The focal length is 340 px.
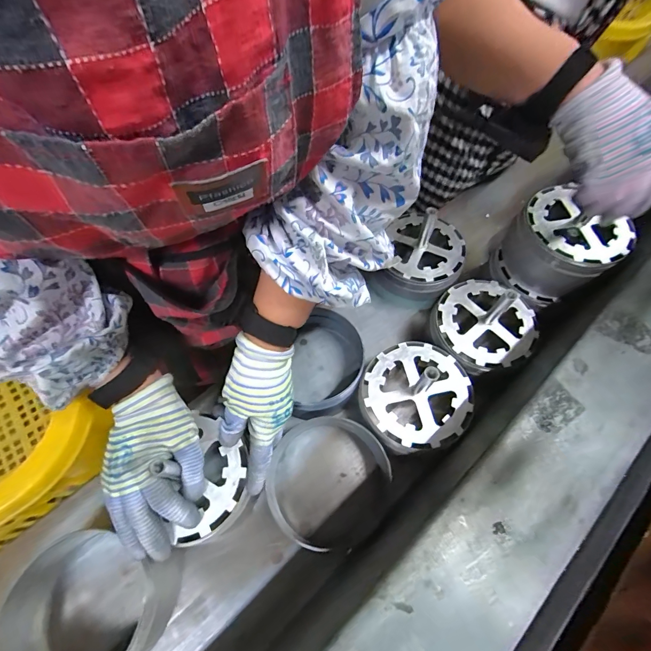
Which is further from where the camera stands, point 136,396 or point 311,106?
point 136,396

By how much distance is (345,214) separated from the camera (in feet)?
0.815

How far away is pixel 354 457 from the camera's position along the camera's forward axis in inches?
17.09

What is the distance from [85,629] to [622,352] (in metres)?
0.607

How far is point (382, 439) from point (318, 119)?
0.315 meters

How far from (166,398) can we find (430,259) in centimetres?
38.5

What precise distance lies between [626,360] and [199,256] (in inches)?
15.30

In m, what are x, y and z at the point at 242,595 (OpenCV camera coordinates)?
(-0.090, 0.295, 0.375)

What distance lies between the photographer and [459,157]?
592 millimetres

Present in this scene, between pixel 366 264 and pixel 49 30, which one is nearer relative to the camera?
pixel 49 30

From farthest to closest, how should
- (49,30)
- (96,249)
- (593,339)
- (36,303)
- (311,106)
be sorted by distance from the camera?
(593,339) → (36,303) → (96,249) → (311,106) → (49,30)

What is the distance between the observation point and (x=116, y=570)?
39.0cm

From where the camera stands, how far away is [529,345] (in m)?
0.417

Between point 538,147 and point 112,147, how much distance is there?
43.6 centimetres

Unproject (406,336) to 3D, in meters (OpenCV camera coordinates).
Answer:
(0.126, 0.017, 0.532)

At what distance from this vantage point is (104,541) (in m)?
0.399

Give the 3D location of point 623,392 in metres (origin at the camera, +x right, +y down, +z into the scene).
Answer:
(0.252, 0.056, 0.285)

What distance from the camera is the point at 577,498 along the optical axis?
0.247 m

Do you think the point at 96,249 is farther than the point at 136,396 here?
No

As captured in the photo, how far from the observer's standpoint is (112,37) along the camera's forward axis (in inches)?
4.09

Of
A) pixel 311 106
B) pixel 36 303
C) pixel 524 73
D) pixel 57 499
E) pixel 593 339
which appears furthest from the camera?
pixel 57 499

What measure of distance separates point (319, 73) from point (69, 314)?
0.853 ft

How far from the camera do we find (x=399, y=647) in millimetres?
216
